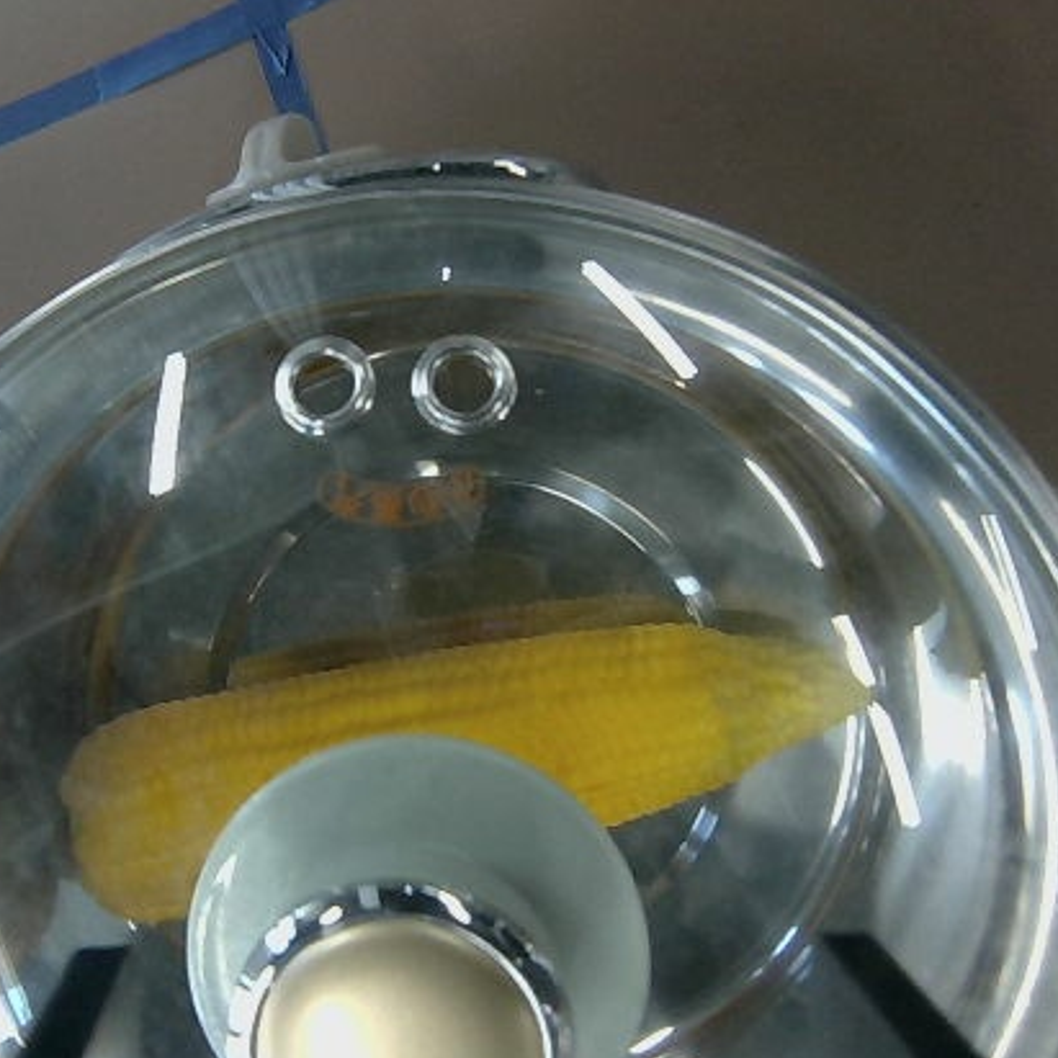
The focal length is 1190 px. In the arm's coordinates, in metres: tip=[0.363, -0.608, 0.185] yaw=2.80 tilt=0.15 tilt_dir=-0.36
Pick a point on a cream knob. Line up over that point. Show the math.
Cream knob: at (384, 1048)
Where the gripper would land: (466, 972)
Error right in the picture ≈ -0.009 m
Error up in the picture ≈ -0.003 m
Picture right, in the arm's axes = (cos(yaw), sin(yaw)) = (cos(2.80), sin(2.80)) = (-0.942, 0.335)
Picture up, in the arm's axes = (-sin(yaw), cos(yaw)) = (-0.335, -0.942)
Move = error right × picture right + error up × picture up = -0.009 × (-0.942, 0.335) + (-0.003) × (-0.335, -0.942) = (0.009, 0.000) m
Goal = tip + move = (0.363, -0.608) + (0.009, 0.000) = (0.372, -0.608) m
Distance to move = √(0.009² + 0.000²) = 0.009 m
Already lined up (within 0.02 m)? 0.009 < 0.02, so yes
